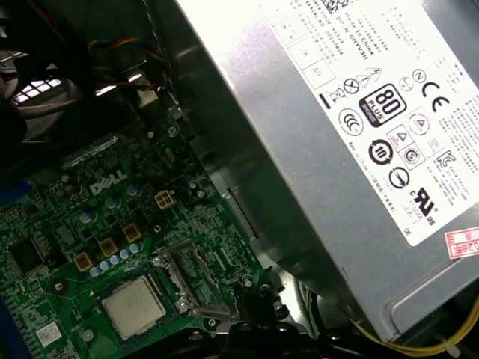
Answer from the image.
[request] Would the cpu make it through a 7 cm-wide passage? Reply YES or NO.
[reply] YES
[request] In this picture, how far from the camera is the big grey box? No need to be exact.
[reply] 8 cm
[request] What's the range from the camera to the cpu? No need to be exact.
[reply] 20 cm
